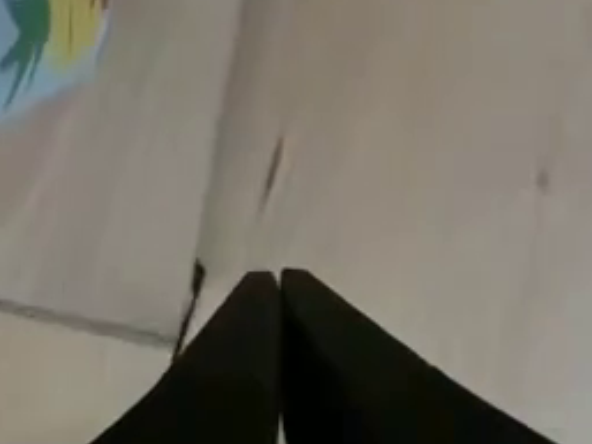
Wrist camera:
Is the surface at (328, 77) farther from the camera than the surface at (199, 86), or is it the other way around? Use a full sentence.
As for the surface at (328, 77) and the surface at (199, 86), the farther away is the surface at (328, 77).
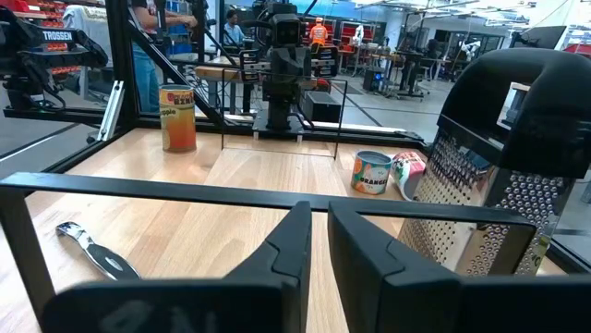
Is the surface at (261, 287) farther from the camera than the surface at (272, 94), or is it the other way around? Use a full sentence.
As for the surface at (261, 287) and the surface at (272, 94), the farther away is the surface at (272, 94).
